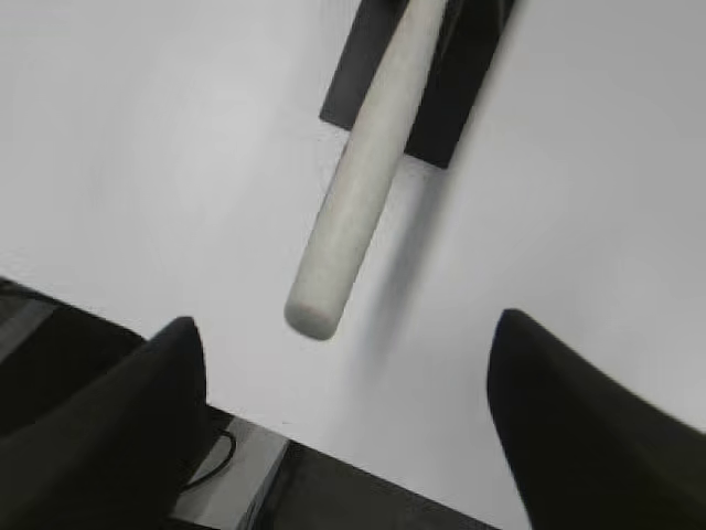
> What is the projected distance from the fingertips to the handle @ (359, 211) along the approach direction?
about 6.2 cm
